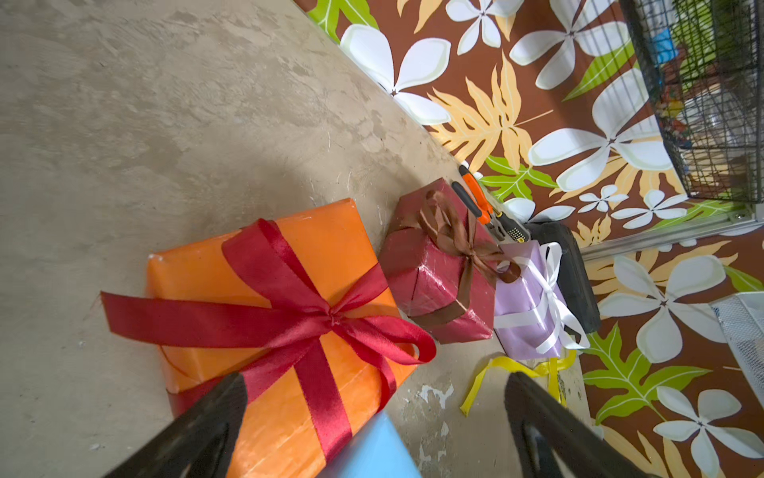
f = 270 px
Q: What left/right and up/down correction puts the orange box at <324, 233> dead ahead of the jaws (centimeters)? Answer in a sentence.
A: To center the orange box at <324, 233> on the tool axis, the gripper moves 3.8 centimeters left and 0.6 centimeters up.
Q: Does reaching the tied brown bow at <436, 218> mean moving the hand left or right? Answer in a sentence.
A: To grasp the tied brown bow at <436, 218>, the jaws have to slide right.
Q: What lateral correction lines the TCP up with the red ribbon at <287, 327> (centimeters)? Answer in a sentence.
A: The TCP must translate sideways to align with the red ribbon at <287, 327>, by 5.0 centimeters left.
Q: Identify whether the tied white bow at <550, 302> is left or right of the gripper in the image. Answer in a sentence.
A: To center on the tied white bow at <550, 302>, the arm must translate right.
Q: How much approach distance remains between the fingertips and the tied brown bow at <436, 218> (centimeters)? Answer in a sentence.
A: Moving straight along its axis, the tool tip reaches the level of the tied brown bow at <436, 218> after 19.0 centimeters.
